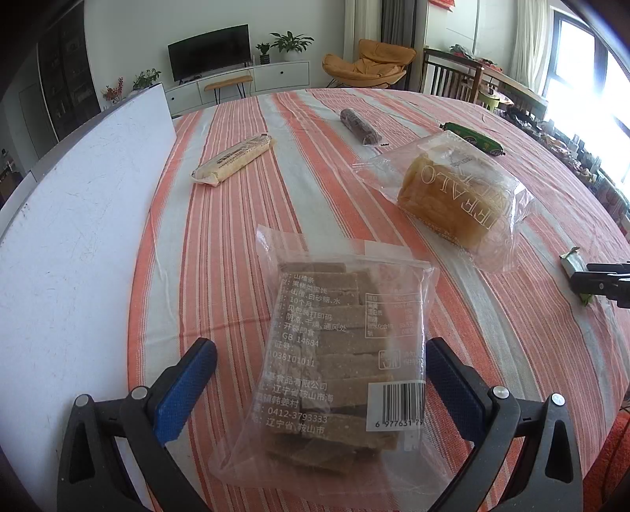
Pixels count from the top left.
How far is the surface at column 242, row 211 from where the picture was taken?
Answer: 172 mm
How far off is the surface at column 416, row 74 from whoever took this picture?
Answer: 1651 mm
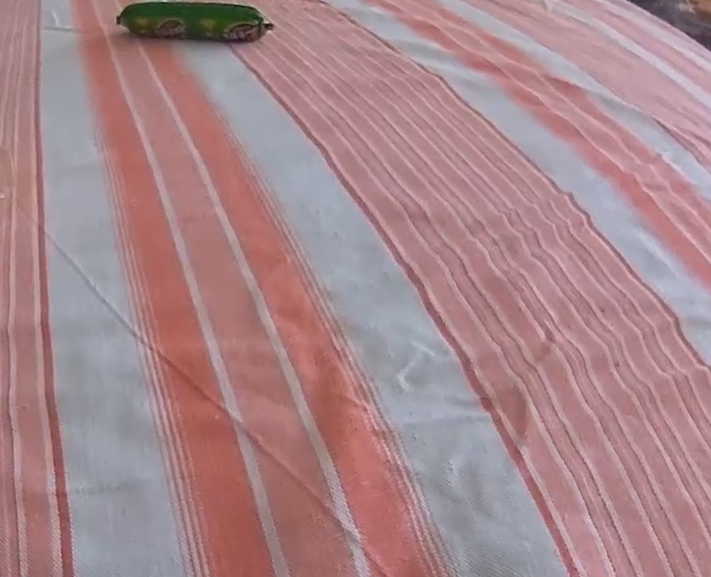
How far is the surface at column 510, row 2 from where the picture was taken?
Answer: 416 mm
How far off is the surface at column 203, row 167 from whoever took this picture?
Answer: 220 mm
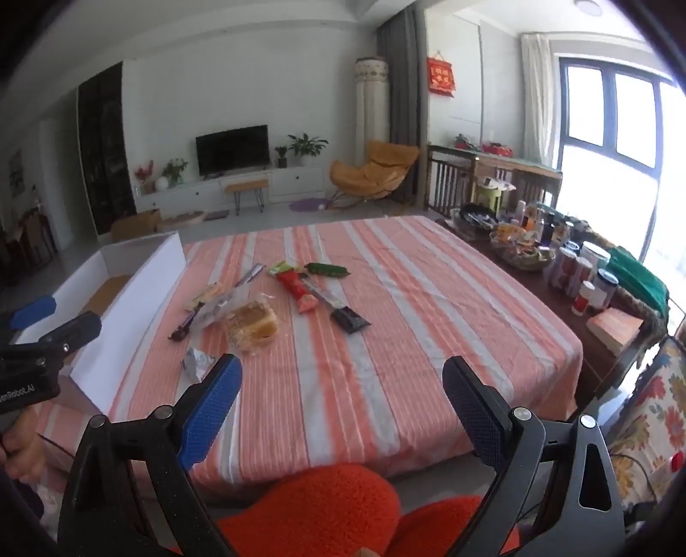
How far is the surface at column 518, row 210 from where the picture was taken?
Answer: 944 mm
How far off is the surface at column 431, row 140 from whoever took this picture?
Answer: 2238 mm
